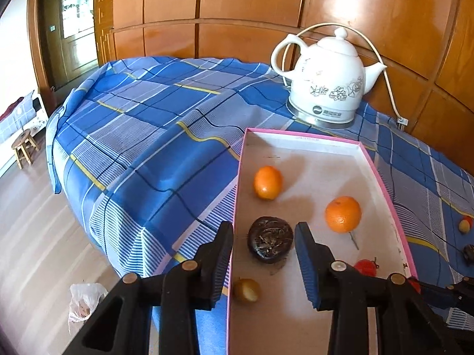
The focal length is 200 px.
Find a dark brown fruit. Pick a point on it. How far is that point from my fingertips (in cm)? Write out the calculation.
Where the fingertips would meet: at (262, 226), depth ~ 13.1 cm
Dark brown fruit: at (270, 239), depth ~ 17.5 cm
Forward = object depth - fingertip depth = 17.5 - 13.1 = 4.4 cm
Right of the fingertips ~ 0.7 cm
Down from the fingertips ~ 2.4 cm
Total distance = sqrt(forward**2 + right**2 + down**2) = sqrt(4.4**2 + 0.7**2 + 2.4**2) = 5.1 cm
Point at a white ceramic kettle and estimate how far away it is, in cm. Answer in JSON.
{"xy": [327, 86], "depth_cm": 31.9}
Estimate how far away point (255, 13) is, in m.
0.460
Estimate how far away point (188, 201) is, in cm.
20.8
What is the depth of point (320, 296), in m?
0.063
